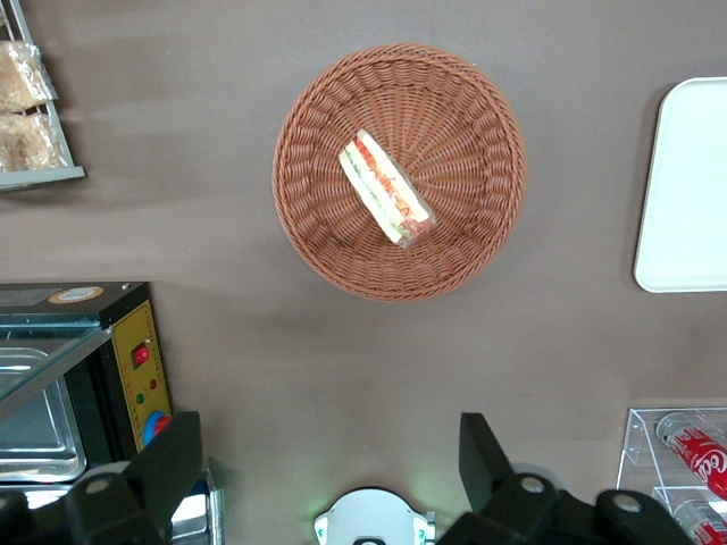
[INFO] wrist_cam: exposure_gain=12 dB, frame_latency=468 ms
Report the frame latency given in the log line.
The frame latency is 468 ms.

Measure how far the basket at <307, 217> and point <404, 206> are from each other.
15.1 cm

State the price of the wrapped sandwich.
I can't tell the sandwich's price from the photo.

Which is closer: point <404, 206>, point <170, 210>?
point <404, 206>

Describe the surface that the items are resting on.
The items are on a plain, smooth grey surface.

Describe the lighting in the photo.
Soft, even and fairly bright

